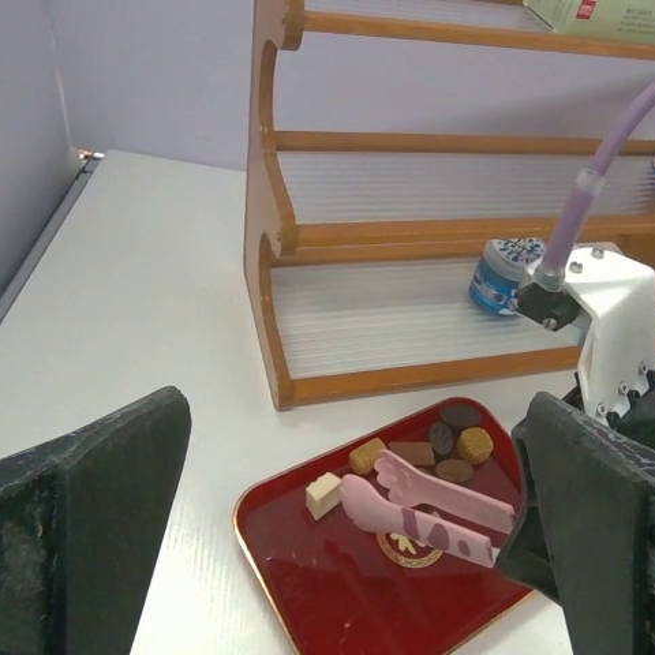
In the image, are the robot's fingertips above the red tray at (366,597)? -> yes
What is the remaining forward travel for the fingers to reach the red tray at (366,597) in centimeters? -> 3.6
